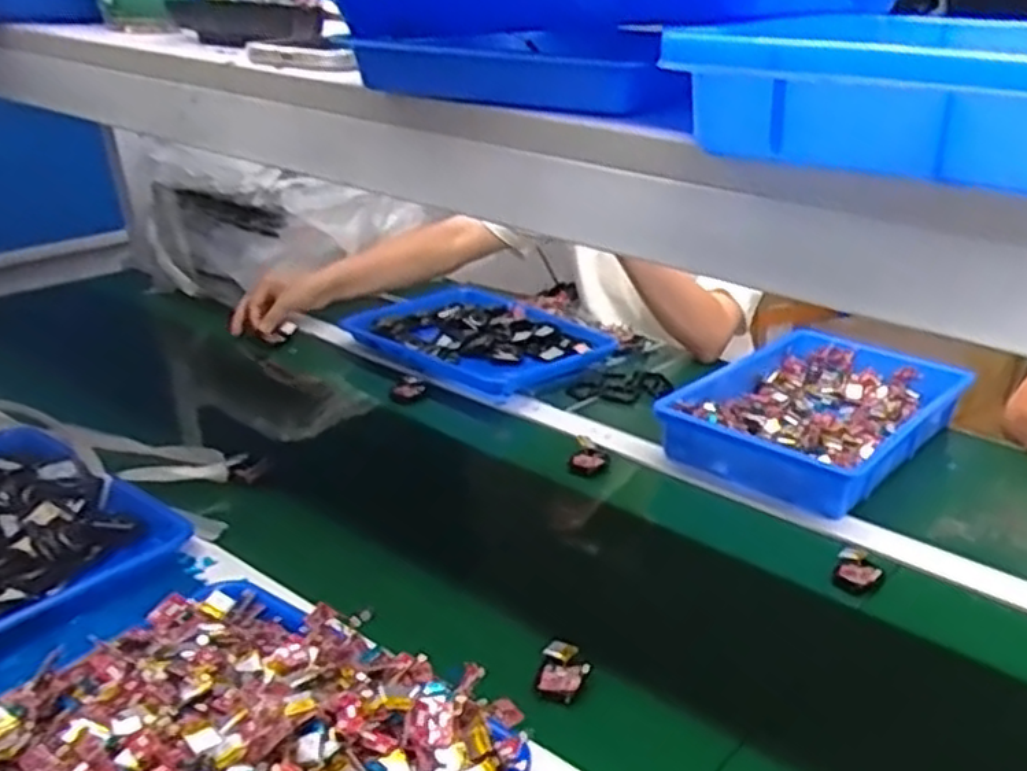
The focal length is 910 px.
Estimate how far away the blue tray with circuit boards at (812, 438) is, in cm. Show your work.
Opposite edges: (655, 414), (971, 374)
Actual size ≈ 38.3 cm
Size in the image = sqrt((971 - 655)^2 + (414 - 374)^2) = 319 px
Distance from the camera = focal length * actual size / size in the image = 910 * 38.3 / 319 = 109.3 cm
